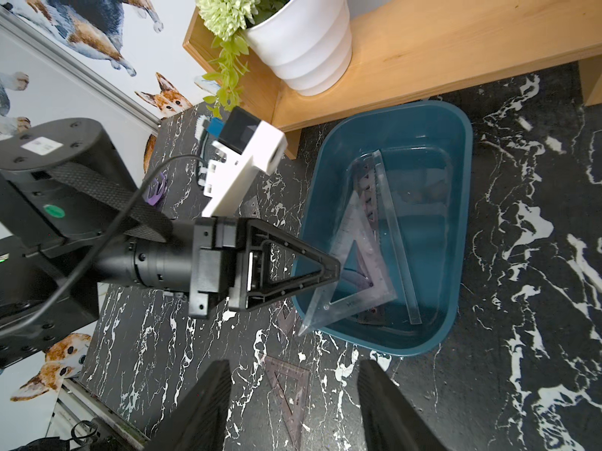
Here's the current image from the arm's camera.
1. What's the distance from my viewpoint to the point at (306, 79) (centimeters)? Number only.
32.1
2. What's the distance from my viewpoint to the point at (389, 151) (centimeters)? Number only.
34.8
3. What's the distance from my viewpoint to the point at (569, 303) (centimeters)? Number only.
22.1
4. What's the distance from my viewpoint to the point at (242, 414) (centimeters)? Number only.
34.8
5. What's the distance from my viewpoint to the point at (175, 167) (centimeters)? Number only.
66.9
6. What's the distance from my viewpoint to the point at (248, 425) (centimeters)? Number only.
33.9
